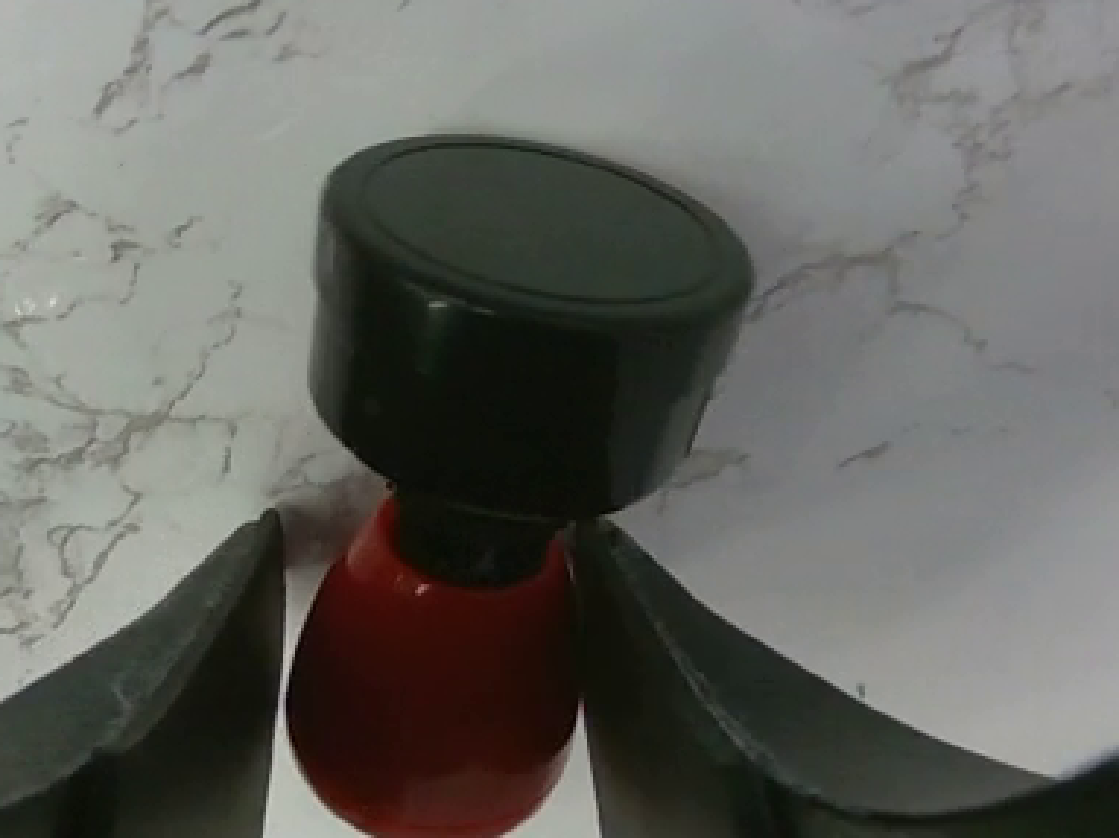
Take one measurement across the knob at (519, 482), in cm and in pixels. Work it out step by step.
True size: about 8.3 cm
Edges: (497, 833), (542, 146)
Apparent size = sqrt((542 - 497)^2 + (833 - 146)^2) = 688 px
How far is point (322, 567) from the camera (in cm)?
15.4
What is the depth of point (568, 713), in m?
0.142
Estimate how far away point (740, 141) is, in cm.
12.5
